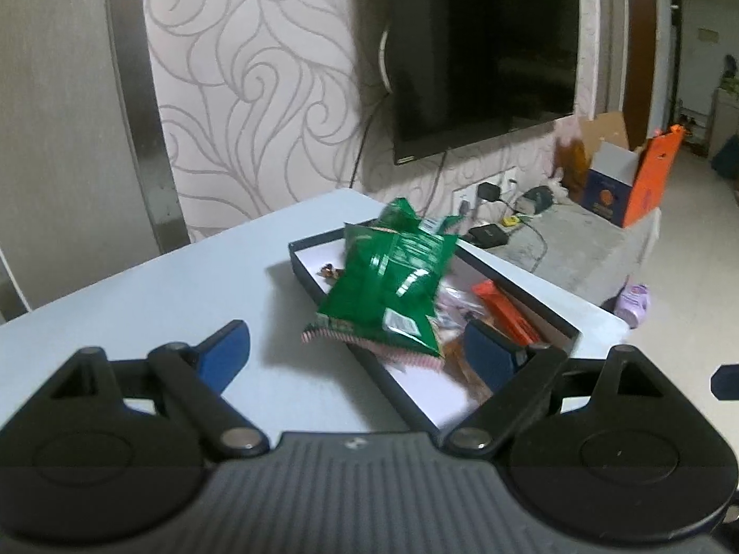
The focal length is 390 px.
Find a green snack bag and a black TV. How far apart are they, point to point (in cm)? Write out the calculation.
Green snack bag: at (378, 306), depth ≈ 29.0 cm
Black TV: at (481, 55), depth ≈ 84.3 cm
Gap in the image plane ≈ 56.3 cm
Depth gap = 84.3 - 29.0 = 55.3 cm
Distance = sqrt(gap in the image plane^2 + depth gap^2) = sqrt(56.3^2 + 55.3^2) = 78.9 cm
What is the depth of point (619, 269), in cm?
122.4
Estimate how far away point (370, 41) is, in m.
0.751
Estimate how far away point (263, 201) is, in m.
0.752
